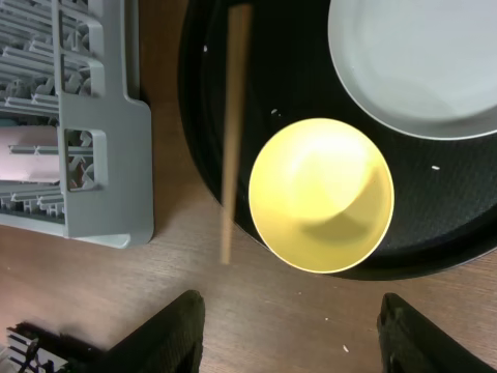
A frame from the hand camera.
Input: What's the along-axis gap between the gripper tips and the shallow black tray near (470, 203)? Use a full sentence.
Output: Looking down the gripper's axis, the fingertips are behind the shallow black tray near (470, 203) by 156mm.
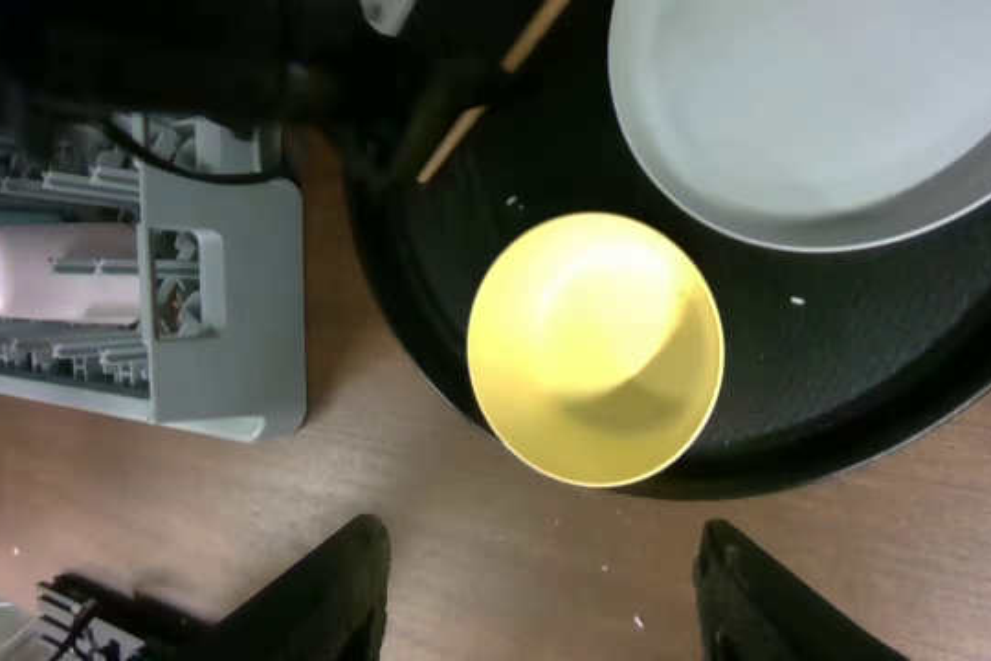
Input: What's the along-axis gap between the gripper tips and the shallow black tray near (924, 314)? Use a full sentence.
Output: Looking down the gripper's axis, the fingertips are behind the shallow black tray near (924, 314) by 156mm.
